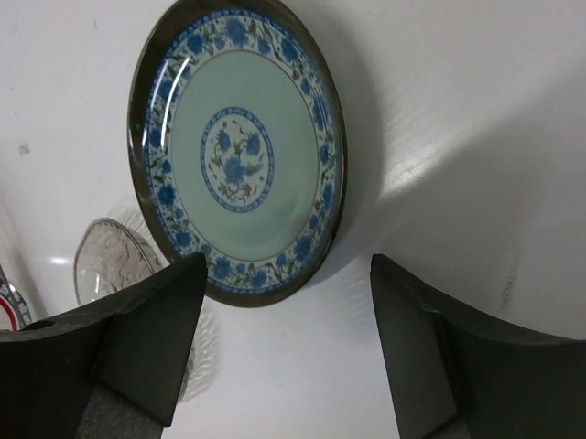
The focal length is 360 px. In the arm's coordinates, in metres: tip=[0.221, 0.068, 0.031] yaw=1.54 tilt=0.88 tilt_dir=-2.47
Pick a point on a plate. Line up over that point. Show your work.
Plate: pixel (236, 136)
Going straight down, the gripper lands at: (305, 254)
Error right in the picture ≈ -0.048 m
Error up in the picture ≈ 0.051 m
Picture right, in the arm's axes = (cos(yaw), sin(yaw)) = (cos(1.54), sin(1.54)) = (0.031, 1.000)
Picture up, in the arm's axes = (-sin(yaw), cos(yaw)) = (-1.000, 0.031)
Move = error right · picture right + error up · picture up = -0.048 · (0.031, 1.000) + 0.051 · (-1.000, 0.031) = (-0.052, -0.046) m
Goal = tip + move = (0.221, 0.068) + (-0.052, -0.046) = (0.169, 0.022) m
Distance to move = √((-0.052)² + (-0.046)²) = 0.069 m
Lined up already (within 0.02 m)? 0.069 ≥ 0.02, so no
